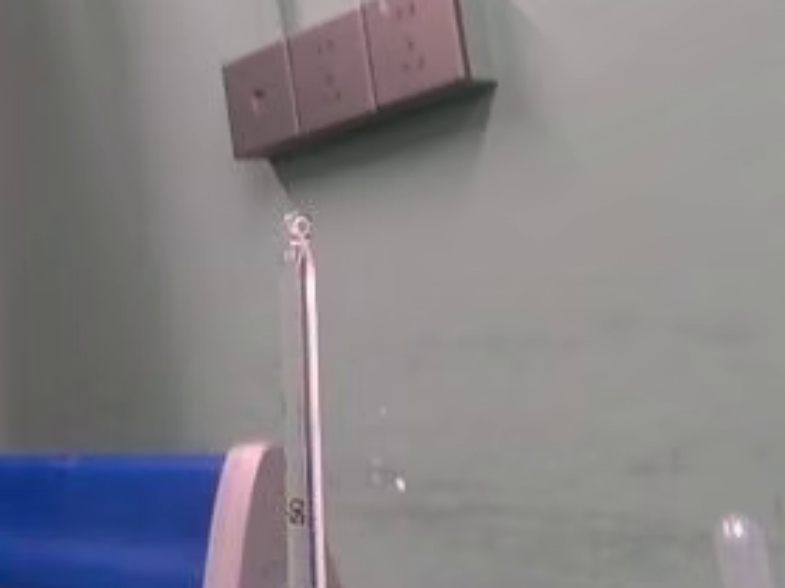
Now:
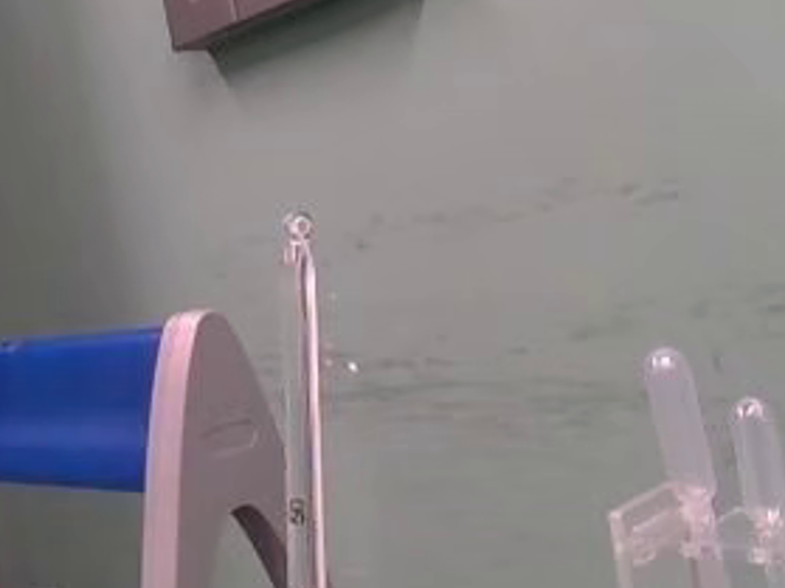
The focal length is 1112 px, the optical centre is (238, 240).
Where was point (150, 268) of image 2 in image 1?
[203, 377]
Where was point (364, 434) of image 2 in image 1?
[410, 554]
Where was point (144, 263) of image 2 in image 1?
[194, 364]
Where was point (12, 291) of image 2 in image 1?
[60, 382]
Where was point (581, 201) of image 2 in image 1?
[640, 333]
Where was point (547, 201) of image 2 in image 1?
[606, 330]
